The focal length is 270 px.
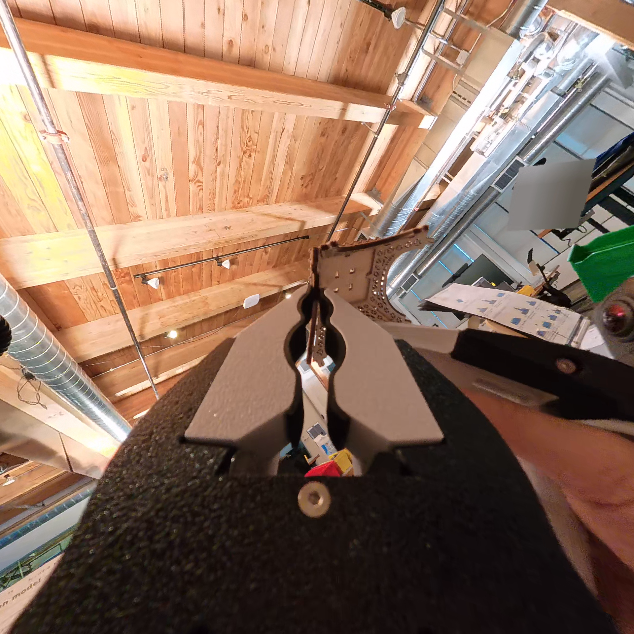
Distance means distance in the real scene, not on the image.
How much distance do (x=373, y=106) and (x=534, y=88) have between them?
3091 millimetres

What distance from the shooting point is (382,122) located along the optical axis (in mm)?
2450

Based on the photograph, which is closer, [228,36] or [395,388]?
[395,388]

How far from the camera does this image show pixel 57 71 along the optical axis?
48.91 inches

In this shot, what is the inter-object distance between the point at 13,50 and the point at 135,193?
48.65 inches

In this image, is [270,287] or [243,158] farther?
[270,287]

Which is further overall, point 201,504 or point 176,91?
point 176,91

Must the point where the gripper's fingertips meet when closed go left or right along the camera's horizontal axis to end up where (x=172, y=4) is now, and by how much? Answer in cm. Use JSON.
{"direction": "left", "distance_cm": 83.9}

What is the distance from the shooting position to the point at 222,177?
8.426 feet

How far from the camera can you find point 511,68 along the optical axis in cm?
257.3

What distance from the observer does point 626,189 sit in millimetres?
4827

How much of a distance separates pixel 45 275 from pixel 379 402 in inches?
106.68

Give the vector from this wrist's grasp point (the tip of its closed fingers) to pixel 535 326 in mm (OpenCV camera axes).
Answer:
(686, 45, 681)

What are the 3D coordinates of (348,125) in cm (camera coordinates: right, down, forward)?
(35.3, -213.9, 297.4)

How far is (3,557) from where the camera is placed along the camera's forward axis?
13.997 ft

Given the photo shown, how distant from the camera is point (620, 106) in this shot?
480.2cm

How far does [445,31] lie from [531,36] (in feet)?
2.619

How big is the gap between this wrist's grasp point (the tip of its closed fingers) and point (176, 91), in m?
2.090

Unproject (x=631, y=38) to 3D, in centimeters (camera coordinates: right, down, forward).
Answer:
(253.0, -223.8, 213.7)

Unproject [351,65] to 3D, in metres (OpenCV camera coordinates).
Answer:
(0.322, -2.326, 2.461)

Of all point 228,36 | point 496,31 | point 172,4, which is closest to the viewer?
point 172,4

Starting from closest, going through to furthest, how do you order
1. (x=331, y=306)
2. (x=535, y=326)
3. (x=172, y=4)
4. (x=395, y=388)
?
(x=395, y=388), (x=331, y=306), (x=535, y=326), (x=172, y=4)

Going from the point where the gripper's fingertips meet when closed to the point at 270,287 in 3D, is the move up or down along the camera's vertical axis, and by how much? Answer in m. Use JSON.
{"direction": "up", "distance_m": 0.451}

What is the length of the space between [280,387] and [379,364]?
1.27 inches

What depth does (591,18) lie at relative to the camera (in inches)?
88.63

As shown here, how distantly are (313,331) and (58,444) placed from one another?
4.491 meters

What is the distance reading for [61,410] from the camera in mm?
2979
